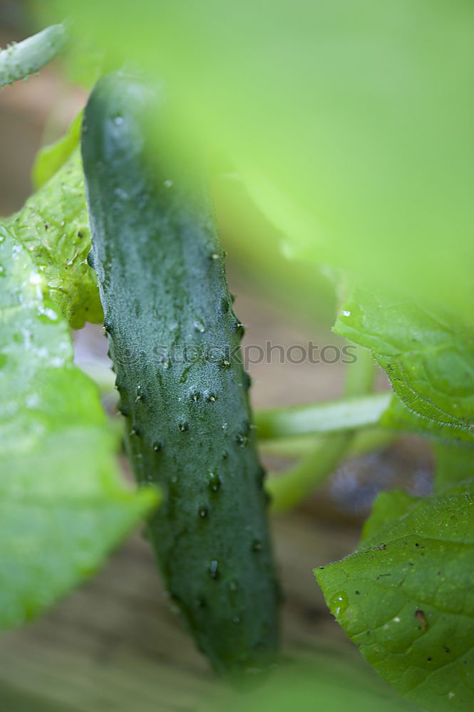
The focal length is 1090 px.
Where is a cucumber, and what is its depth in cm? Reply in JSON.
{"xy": [180, 384], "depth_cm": 31.7}
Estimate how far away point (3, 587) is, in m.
0.232
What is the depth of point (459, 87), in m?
0.233
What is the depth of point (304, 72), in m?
0.227
